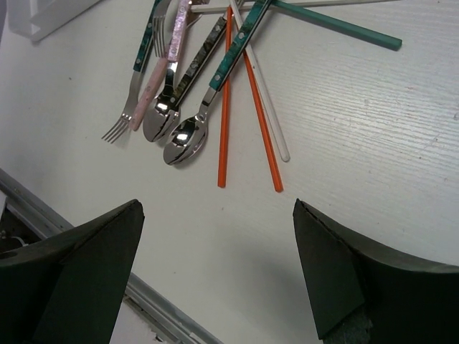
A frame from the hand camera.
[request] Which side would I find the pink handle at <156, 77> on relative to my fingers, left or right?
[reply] I'd say left.
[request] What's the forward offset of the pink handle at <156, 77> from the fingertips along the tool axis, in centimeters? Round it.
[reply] Approx. 23 cm.
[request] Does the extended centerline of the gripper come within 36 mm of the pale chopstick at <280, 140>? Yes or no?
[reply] No.
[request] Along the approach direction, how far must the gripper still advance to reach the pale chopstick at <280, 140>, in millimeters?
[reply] Around 119 mm to go.
